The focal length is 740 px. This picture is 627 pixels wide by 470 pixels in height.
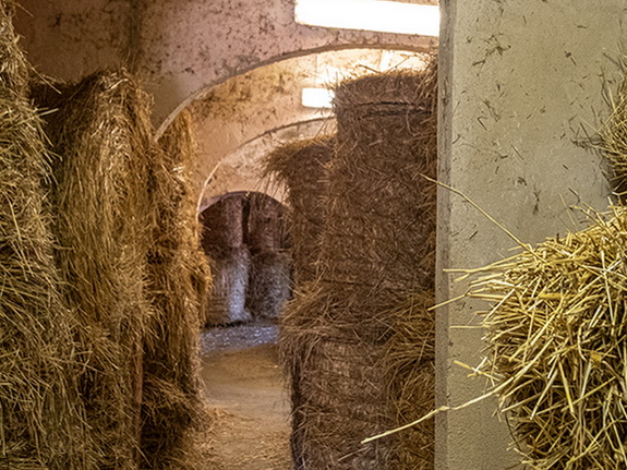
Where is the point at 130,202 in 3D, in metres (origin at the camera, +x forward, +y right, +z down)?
(3.91, -0.95, -0.17)

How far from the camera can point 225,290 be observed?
12322 millimetres

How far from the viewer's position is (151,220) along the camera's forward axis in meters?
4.36

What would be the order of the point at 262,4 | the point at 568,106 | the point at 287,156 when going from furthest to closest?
the point at 262,4 → the point at 287,156 → the point at 568,106

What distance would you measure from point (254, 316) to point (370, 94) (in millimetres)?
9851

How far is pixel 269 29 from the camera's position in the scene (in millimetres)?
5318

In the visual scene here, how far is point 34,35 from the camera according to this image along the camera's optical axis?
5330 mm

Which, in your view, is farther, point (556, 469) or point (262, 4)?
point (262, 4)

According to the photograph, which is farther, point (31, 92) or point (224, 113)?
point (224, 113)

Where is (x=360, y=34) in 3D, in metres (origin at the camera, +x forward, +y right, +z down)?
(5.40, 0.35, -1.48)

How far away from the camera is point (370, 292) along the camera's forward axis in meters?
3.29

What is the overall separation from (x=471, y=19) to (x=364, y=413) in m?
1.96

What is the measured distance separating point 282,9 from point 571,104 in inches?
148

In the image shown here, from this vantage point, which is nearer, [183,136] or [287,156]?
[287,156]

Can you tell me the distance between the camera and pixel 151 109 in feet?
14.8

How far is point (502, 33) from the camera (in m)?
1.93

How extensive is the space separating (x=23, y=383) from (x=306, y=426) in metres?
1.46

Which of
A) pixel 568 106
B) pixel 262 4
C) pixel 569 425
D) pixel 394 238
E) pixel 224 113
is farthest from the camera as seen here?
pixel 224 113

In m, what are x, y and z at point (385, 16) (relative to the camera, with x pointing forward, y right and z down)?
(5.41, 0.54, -1.62)

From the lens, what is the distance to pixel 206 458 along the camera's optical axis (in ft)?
17.2

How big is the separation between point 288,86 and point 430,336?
615 cm

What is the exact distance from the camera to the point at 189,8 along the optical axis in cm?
531

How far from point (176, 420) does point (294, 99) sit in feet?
16.0
